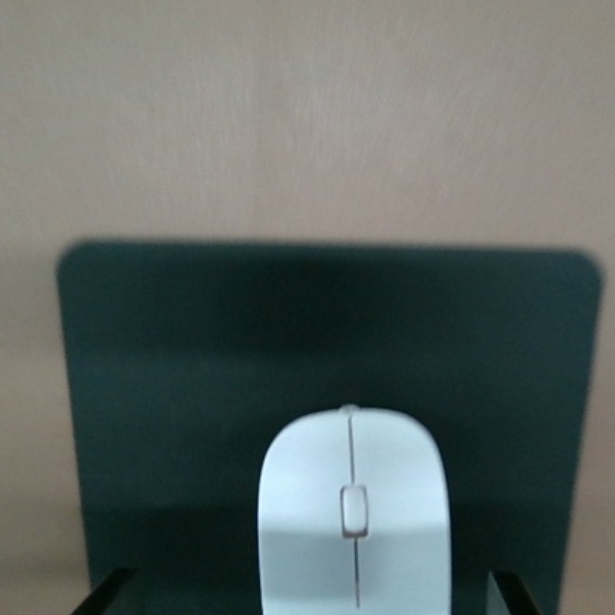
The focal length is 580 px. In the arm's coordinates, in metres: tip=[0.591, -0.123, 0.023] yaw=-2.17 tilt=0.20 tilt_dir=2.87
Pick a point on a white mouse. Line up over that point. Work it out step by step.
White mouse: at (352, 557)
Spot straight below the gripper: (316, 535)
Error right in the image ~ 0.012 m
Error up in the image ~ -0.009 m
Image right, in the arm's axes = (cos(yaw), sin(yaw)) = (cos(-2.17), sin(-2.17)) = (-0.564, -0.826)
Image up, in the arm's axes = (-sin(yaw), cos(yaw)) = (0.826, -0.564)
Move = error right * image right + error up * image up = 0.012 * (-0.564, -0.826) + (-0.009) * (0.826, -0.564) = (-0.014, -0.005) m
Target = tip + move = (0.591, -0.123) + (-0.014, -0.005) = (0.577, -0.128) m
Distance to move = sqrt((-0.014)**2 + (-0.005)**2) = 0.015 m
Lined up before moving (within 0.02 m)? 0.015 < 0.02, so yes
